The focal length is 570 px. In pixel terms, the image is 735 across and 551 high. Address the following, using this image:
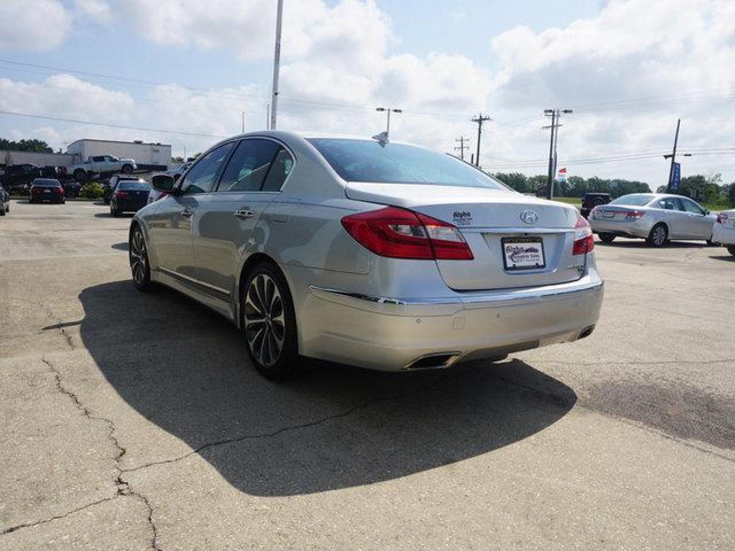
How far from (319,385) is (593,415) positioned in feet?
5.50

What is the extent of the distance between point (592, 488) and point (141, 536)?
74.1 inches

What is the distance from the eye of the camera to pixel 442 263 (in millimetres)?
2898

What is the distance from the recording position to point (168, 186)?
213 inches

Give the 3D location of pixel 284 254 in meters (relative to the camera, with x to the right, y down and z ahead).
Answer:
(-0.50, -0.13, 3.41)

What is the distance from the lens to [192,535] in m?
2.08

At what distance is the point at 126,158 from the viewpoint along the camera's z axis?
180ft

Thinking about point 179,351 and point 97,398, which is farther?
point 179,351

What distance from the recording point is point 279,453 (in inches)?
107

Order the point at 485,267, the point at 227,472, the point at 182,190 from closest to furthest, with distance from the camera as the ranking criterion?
the point at 227,472 → the point at 485,267 → the point at 182,190

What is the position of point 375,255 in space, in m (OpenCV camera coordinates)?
(0.04, -0.10, 2.87)

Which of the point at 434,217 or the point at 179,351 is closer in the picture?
the point at 434,217

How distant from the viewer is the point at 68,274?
24.4 ft

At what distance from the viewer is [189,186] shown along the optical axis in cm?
519

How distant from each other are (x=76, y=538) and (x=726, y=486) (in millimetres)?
2726

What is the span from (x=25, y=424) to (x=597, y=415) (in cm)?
317

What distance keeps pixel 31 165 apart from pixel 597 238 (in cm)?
4687

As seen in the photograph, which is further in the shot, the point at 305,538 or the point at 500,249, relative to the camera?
the point at 500,249

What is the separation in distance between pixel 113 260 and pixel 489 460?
7.75m

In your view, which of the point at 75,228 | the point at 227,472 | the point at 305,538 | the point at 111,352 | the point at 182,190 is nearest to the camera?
the point at 305,538

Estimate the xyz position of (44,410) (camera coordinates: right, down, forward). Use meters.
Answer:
(-1.78, 0.75, 3.11)

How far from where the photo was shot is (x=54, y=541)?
202cm

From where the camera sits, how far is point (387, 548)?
2.04m
